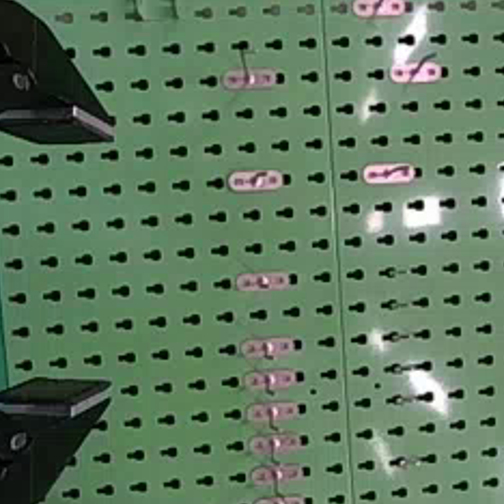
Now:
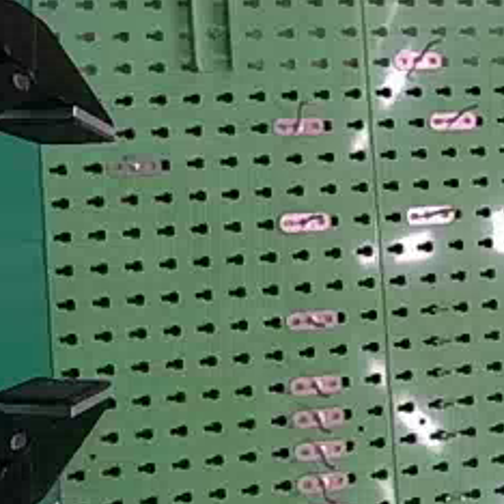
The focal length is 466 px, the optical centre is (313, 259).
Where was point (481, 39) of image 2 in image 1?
out of view
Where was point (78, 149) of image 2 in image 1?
hidden
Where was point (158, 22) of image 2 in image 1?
out of view
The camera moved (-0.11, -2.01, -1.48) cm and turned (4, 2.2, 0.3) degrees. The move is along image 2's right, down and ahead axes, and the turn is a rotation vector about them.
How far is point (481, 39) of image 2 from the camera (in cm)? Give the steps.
Match in image 1: out of view, so can't triangulate
Estimated depth ≈ 88.5 cm
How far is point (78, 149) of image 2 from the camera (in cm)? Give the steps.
Match in image 1: hidden, so can't triangulate
Estimated depth ≈ 80.2 cm
